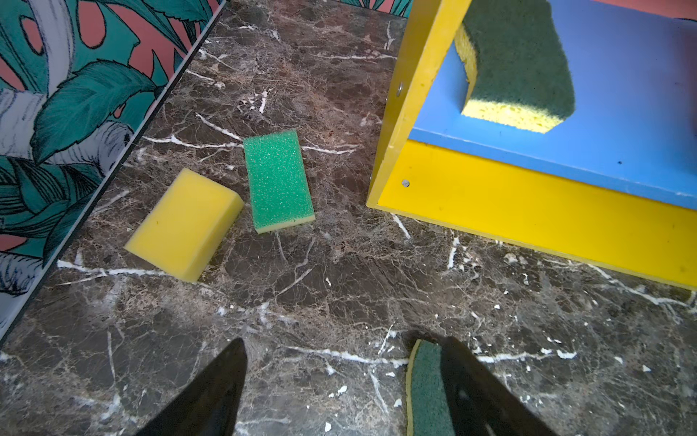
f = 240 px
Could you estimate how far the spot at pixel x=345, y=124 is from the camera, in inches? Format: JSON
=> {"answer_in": 13.9}
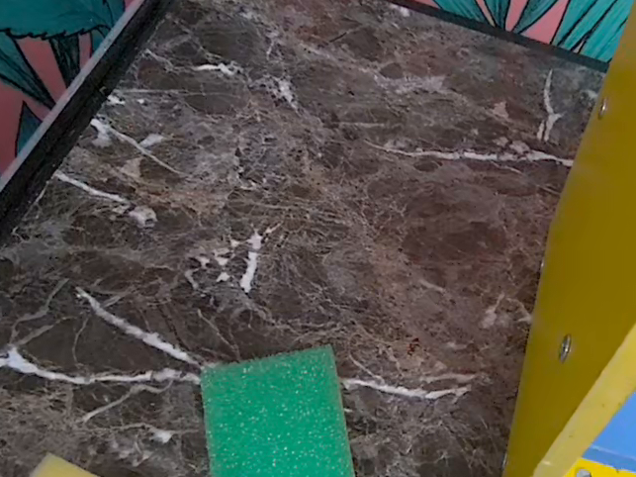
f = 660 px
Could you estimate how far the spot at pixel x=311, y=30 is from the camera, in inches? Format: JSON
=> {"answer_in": 21.6}
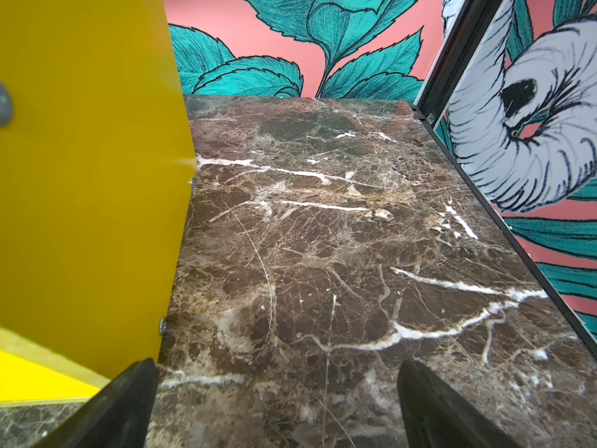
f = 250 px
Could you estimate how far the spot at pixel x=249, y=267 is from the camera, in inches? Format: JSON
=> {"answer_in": 7.5}
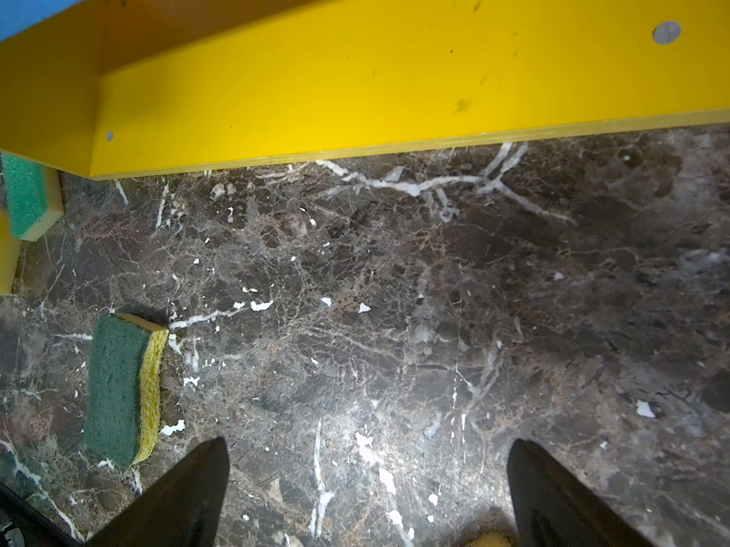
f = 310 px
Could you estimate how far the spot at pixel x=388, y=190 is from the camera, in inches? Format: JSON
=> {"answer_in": 7.9}
